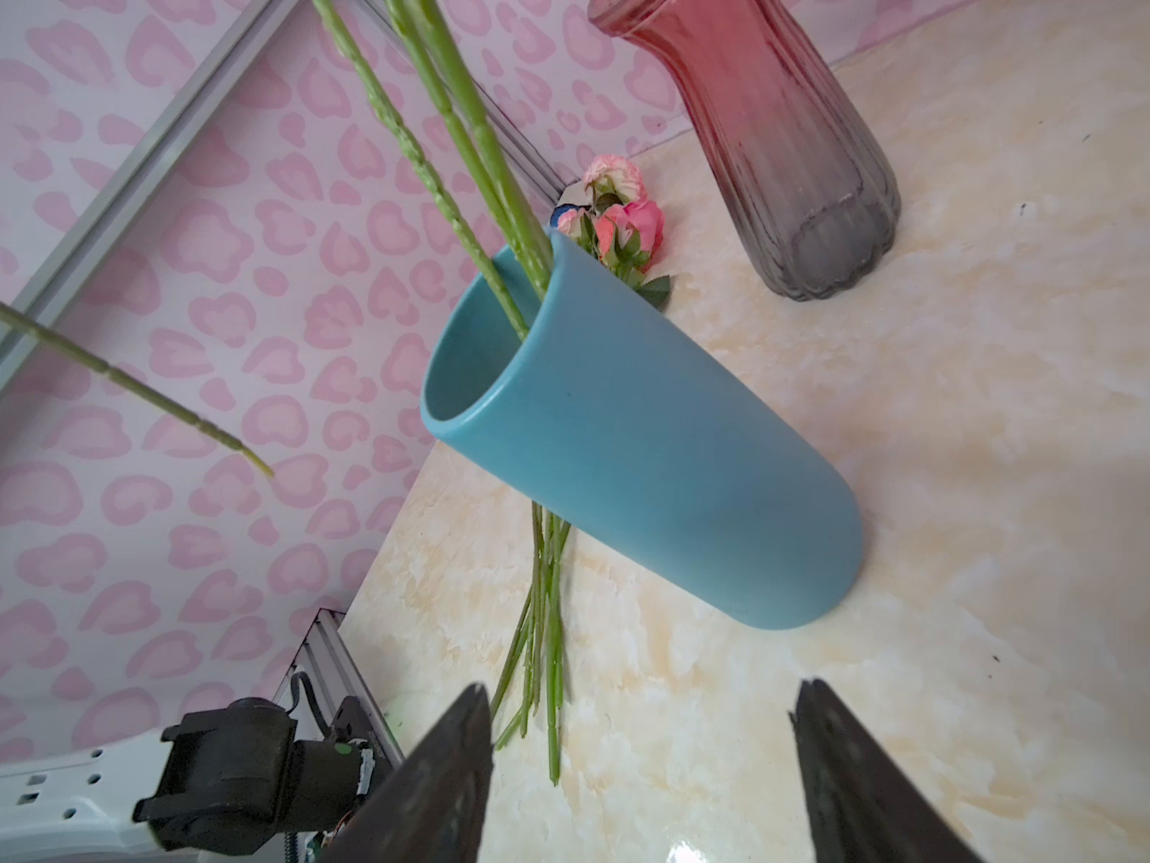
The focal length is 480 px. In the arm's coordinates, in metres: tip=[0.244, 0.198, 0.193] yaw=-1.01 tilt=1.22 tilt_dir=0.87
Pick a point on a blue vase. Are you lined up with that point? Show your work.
Blue vase: pixel (604, 415)
Going straight down, the gripper lands at: (907, 762)
Offset right in the picture ≈ -0.011 m
Offset up in the picture ≈ 0.073 m
Picture right, in the arm's axes = (cos(yaw), sin(yaw)) = (cos(-1.01), sin(-1.01)) = (0.532, -0.847)
Picture up, in the arm's axes = (-sin(yaw), cos(yaw)) = (0.847, 0.532)
Move = offset right × picture right + offset up × picture up = -0.011 × (0.532, -0.847) + 0.073 × (0.847, 0.532) = (0.056, 0.048) m
Target = tip + move = (0.244, 0.198) + (0.056, 0.048) = (0.300, 0.246) m
Distance to move = √(0.056² + 0.048²) = 0.074 m
Lined up (within 0.02 m)? 0.074 ≥ 0.02, so no
